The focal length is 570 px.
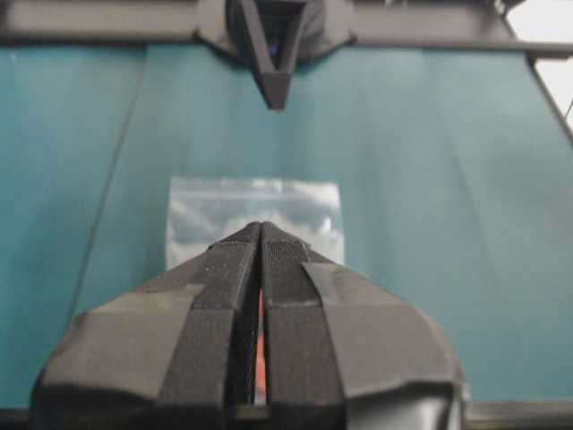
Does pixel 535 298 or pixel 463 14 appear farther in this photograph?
pixel 463 14

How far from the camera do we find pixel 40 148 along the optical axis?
533 millimetres

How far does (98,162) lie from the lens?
518 millimetres

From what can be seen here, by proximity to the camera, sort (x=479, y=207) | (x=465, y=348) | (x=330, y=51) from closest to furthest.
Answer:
(x=465, y=348)
(x=479, y=207)
(x=330, y=51)

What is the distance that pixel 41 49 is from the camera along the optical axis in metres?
0.670

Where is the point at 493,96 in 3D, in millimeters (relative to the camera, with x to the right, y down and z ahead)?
(237, -125, 620)

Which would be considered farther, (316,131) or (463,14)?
(463,14)

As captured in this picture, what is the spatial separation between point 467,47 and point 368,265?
392 millimetres

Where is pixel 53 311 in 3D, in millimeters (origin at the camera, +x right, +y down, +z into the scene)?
(-156, 70, 397)

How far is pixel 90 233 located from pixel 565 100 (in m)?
0.511

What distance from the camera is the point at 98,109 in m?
0.581

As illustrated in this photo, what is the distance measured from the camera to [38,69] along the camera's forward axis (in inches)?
25.09

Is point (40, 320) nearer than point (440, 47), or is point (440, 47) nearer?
point (40, 320)

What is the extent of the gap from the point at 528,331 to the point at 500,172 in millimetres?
178

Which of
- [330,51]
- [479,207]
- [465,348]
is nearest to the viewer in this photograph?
[465,348]

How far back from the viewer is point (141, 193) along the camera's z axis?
1.605ft

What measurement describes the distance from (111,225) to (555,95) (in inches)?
19.30

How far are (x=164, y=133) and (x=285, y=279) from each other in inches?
18.70

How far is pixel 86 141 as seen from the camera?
541mm

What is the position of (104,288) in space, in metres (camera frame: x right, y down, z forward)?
(-0.124, 0.056, 0.413)

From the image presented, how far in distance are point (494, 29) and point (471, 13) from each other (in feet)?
0.163

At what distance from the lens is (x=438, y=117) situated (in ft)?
1.920

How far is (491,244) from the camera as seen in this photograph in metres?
0.457
